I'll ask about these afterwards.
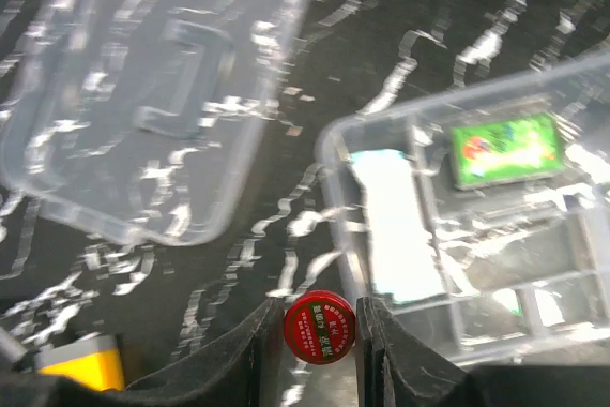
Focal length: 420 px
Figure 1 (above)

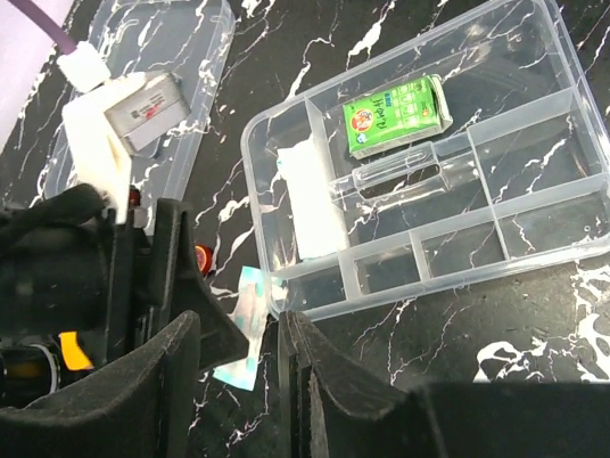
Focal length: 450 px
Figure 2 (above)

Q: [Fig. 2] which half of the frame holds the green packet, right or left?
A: right
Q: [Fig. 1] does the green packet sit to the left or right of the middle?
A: right
